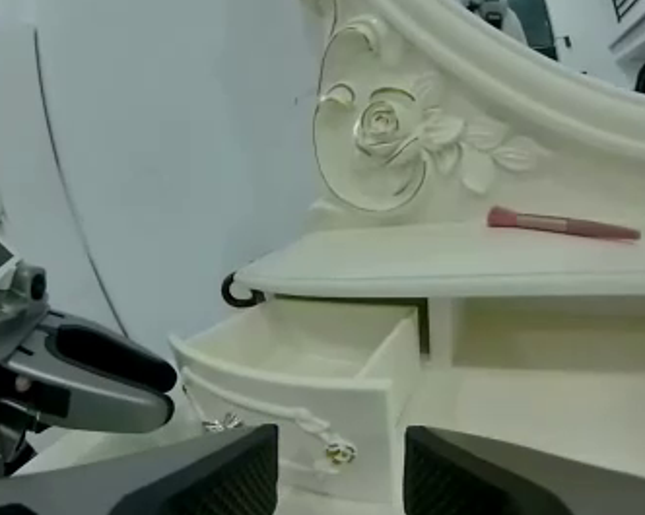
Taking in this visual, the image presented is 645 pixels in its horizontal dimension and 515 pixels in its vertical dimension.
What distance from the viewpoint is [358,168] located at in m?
0.295

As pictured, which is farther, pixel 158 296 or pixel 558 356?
pixel 158 296

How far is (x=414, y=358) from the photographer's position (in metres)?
0.199

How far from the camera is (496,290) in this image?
0.142m

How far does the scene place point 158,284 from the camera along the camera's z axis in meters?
0.725

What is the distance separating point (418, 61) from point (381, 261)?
181 mm

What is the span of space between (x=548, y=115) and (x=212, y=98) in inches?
16.74

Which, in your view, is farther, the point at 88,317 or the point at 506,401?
the point at 88,317

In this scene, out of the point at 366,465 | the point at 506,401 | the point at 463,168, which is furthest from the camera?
the point at 463,168

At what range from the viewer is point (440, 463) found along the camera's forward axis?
67 millimetres

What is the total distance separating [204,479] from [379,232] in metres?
0.260

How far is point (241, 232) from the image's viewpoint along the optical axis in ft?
1.560

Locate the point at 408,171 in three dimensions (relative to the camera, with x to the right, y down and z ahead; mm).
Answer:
(80, -81, 265)

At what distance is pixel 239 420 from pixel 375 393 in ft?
0.281

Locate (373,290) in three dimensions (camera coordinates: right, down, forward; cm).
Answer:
(3.1, 2.0, 17.5)

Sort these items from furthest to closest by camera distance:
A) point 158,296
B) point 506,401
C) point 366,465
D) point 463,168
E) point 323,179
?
point 158,296 → point 323,179 → point 463,168 → point 506,401 → point 366,465

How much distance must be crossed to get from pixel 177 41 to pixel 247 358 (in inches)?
19.65

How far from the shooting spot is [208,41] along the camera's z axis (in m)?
0.375

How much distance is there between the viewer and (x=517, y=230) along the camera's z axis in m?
0.204

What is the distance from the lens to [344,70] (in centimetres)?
26.4

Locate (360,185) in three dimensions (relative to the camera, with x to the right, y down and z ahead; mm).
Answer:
(39, -75, 301)

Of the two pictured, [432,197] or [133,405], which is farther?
[432,197]

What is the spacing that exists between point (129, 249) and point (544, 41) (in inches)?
37.18
